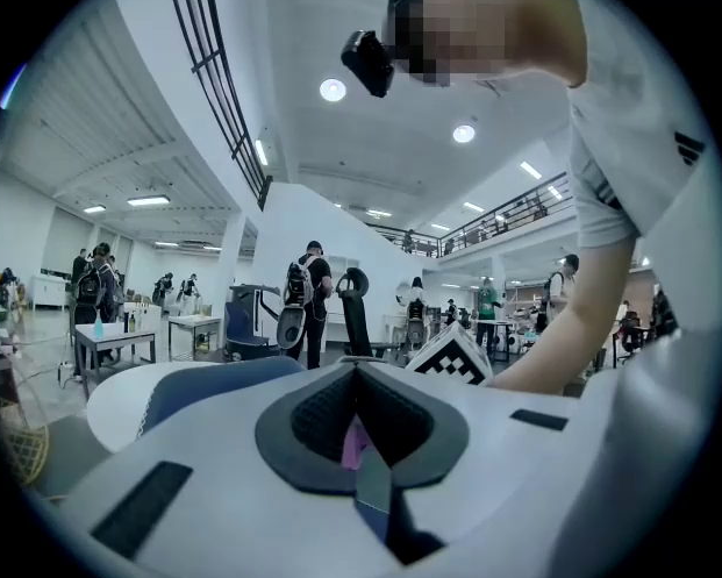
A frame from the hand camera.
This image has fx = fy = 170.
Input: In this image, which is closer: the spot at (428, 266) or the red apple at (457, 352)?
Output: Red apple not found.
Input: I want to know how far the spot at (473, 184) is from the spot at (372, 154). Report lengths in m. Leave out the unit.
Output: 3.40
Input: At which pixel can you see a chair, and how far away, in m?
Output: (206, 384), 0.17 meters
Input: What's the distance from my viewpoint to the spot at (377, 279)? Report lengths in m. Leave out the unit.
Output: 3.41
